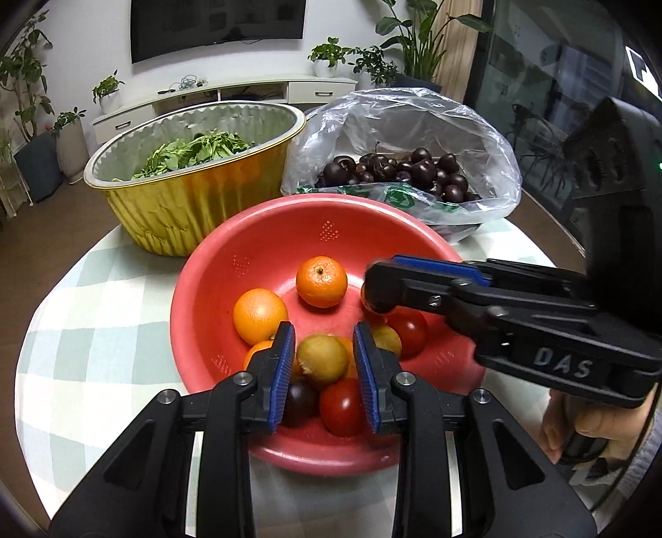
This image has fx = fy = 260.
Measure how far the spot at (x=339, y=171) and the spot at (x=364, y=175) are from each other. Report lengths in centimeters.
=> About 5.2 centimeters apart.
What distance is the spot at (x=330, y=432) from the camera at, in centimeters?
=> The depth is 10.9 centimeters.
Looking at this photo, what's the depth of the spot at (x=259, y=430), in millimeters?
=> 66 millimeters, roughly.
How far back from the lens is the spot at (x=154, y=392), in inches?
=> It's 5.4 inches away.
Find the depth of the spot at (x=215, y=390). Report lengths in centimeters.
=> Approximately 7.1 centimeters.
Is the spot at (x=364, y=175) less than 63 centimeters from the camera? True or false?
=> True
